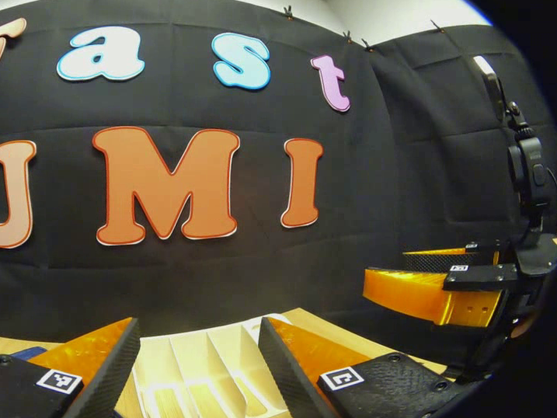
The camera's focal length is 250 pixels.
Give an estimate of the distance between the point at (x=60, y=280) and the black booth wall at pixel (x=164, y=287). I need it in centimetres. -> ~30.3 centimetres
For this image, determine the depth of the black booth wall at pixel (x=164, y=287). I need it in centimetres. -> Somewhere near 61.8 centimetres.
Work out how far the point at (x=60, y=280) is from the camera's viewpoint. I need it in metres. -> It's roughly 0.438 metres from the lens.
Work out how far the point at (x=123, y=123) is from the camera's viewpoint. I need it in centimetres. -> That's 48.4 centimetres.
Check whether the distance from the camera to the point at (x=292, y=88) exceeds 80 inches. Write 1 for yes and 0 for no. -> 0
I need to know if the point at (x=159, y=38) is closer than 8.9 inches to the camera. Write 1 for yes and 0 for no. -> 0
